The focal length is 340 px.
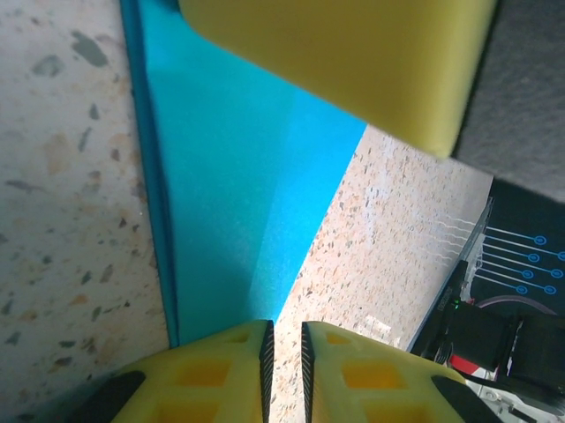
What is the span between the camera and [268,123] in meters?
0.08

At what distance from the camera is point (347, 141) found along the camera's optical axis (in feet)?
0.36

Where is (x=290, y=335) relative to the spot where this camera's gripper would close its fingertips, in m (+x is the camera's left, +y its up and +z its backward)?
(-0.001, -0.008, -0.024)

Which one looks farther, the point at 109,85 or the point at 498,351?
the point at 498,351

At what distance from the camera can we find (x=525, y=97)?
3.2 centimetres

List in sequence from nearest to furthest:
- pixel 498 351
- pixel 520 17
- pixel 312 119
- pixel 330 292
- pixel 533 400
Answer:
pixel 520 17, pixel 312 119, pixel 330 292, pixel 533 400, pixel 498 351

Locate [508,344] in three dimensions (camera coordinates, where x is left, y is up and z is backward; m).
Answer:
(-0.231, -0.136, -0.347)

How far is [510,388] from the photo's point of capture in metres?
0.33

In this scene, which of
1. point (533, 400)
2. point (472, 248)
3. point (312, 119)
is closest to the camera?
point (312, 119)

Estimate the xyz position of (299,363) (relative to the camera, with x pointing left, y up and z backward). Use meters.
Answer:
(-0.007, -0.058, -0.130)

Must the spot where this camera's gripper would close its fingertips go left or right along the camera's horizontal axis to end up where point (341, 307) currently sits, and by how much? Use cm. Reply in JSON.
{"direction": "right", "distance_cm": 2.4}

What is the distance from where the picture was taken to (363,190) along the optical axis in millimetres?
136

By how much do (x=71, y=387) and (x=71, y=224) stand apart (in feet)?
0.10

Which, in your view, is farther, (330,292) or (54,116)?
(330,292)

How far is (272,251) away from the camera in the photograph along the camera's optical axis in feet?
0.31

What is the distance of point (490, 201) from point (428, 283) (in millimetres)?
392

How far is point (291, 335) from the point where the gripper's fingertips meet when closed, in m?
0.03

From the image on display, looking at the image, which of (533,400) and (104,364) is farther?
(533,400)

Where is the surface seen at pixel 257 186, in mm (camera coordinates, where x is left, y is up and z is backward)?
(6, 6, -82)

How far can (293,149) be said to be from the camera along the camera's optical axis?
89 millimetres

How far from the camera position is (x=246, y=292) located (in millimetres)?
90

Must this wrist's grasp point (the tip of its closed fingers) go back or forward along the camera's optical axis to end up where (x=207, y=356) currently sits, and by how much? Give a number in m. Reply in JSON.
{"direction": "back", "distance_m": 0.023}

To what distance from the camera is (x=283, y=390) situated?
12.5cm

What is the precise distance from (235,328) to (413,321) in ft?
0.87

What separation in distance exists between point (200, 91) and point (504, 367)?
41.0cm

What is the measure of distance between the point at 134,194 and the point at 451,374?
6.6 centimetres

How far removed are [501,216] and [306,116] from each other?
2.172 ft
